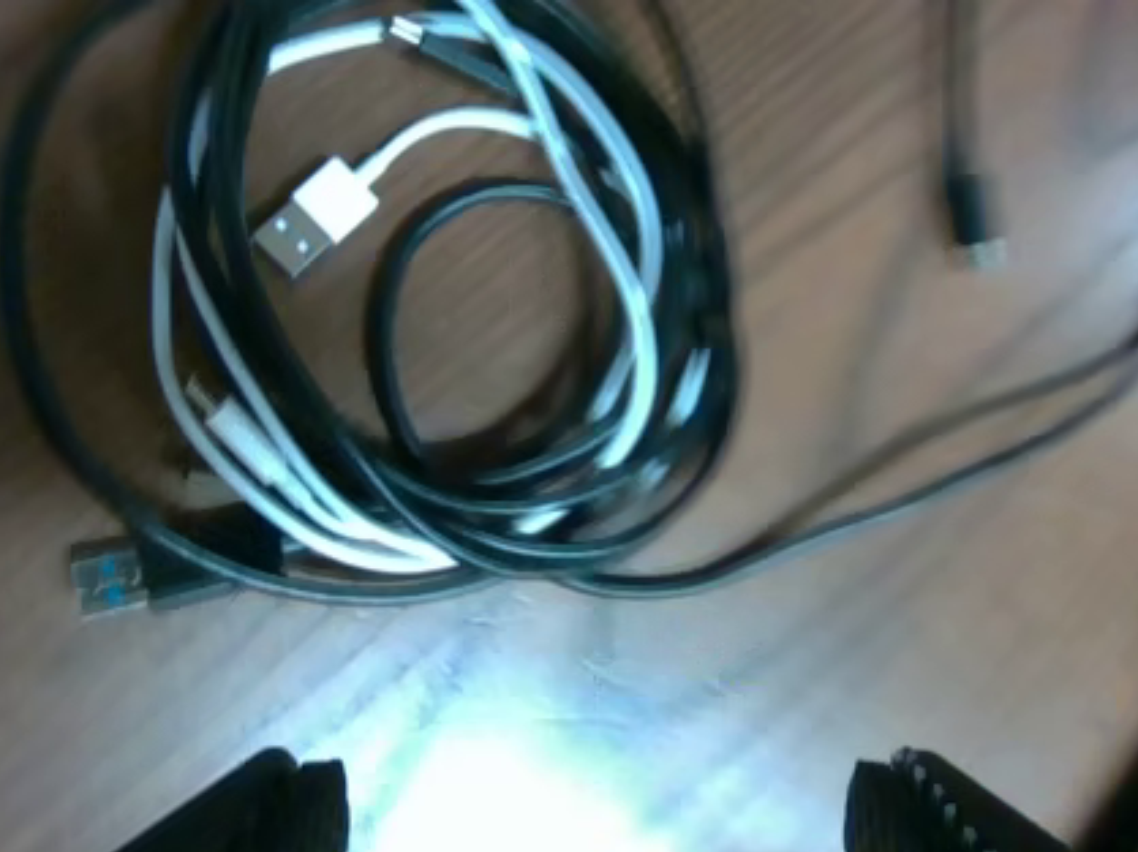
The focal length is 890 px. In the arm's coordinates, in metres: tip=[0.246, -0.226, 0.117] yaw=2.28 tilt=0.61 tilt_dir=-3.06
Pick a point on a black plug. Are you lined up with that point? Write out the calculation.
Black plug: at (132, 567)
Spot straight below the gripper: (390, 643)
Offset right in the image ≈ -0.056 m
Offset up in the image ≈ 0.019 m
Image right, in the arm's axes = (cos(yaw), sin(yaw)) = (cos(2.28), sin(2.28)) = (-0.651, 0.759)
Image up, in the arm's axes = (-sin(yaw), cos(yaw)) = (-0.759, -0.651)
Move = offset right × image right + offset up × image up = -0.056 × (-0.651, 0.759) + 0.019 × (-0.759, -0.651) = (0.022, -0.055) m
New position = tip + move = (0.246, -0.226) + (0.022, -0.055) = (0.268, -0.281) m
Distance to move = √(0.022² + (-0.055)²) = 0.059 m
Lined up (within 0.02 m)? 0.059 ≥ 0.02, so no
